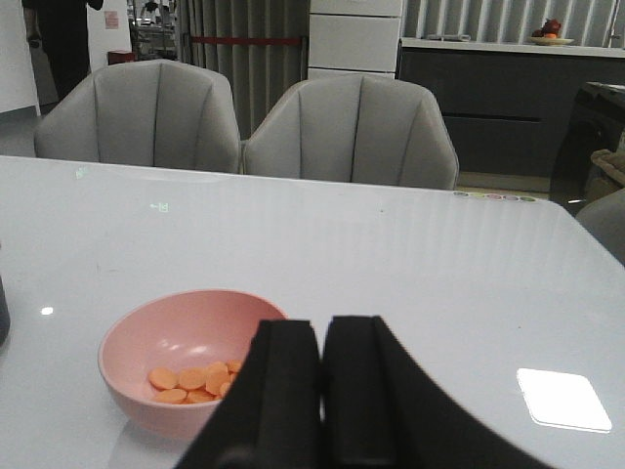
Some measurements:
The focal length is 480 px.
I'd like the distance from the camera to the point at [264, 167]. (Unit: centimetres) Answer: approx. 108.5cm
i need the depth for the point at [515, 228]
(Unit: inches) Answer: approx. 27.9in
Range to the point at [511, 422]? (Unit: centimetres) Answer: approx. 35.9cm
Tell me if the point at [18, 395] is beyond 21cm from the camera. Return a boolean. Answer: true
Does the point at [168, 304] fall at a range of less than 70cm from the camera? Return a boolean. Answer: true
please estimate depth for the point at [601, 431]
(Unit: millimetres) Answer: approx. 354mm
